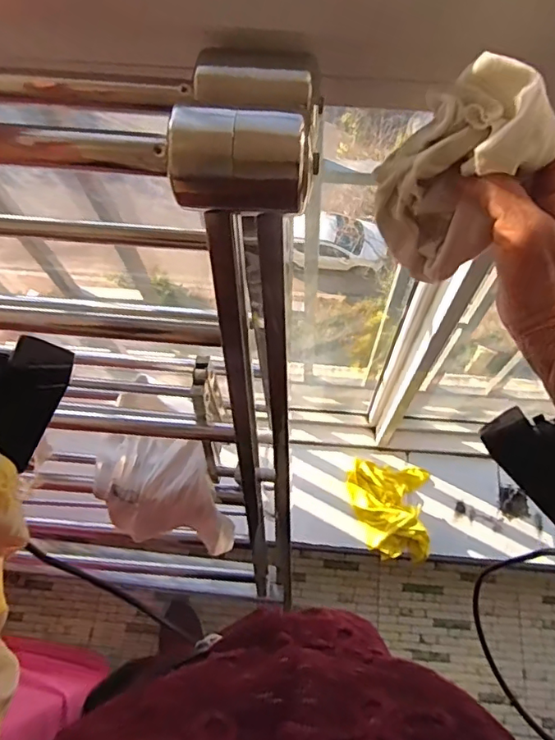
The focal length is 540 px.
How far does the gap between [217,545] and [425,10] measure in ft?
1.786

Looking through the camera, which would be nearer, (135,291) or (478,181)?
(478,181)

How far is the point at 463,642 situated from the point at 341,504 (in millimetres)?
394

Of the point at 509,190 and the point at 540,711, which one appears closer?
the point at 509,190

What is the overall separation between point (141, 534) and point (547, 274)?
549 mm

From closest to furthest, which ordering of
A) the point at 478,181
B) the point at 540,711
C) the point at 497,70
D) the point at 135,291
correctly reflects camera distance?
the point at 497,70
the point at 478,181
the point at 135,291
the point at 540,711

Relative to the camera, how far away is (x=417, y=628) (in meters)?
1.188

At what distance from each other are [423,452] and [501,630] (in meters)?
0.415

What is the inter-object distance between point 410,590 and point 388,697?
1.037 m

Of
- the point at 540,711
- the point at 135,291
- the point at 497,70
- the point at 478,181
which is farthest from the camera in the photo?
the point at 540,711

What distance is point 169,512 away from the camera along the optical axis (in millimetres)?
611

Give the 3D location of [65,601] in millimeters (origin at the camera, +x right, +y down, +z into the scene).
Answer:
(-455, 492, 1241)

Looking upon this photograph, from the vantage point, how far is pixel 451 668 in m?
1.158

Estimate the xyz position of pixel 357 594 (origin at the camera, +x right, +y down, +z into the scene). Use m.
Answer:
(0.180, 0.478, 1.205)

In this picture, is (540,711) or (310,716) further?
(540,711)

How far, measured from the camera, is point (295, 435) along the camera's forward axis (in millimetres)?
1200

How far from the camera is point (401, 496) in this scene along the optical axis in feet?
3.709

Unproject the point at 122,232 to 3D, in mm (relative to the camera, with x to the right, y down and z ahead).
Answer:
(-135, -125, 471)

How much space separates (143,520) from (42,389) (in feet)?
1.281

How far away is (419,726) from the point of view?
225 mm

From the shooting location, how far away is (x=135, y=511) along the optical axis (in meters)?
0.628

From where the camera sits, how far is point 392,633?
46.80 inches

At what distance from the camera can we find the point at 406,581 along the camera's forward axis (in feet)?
3.961
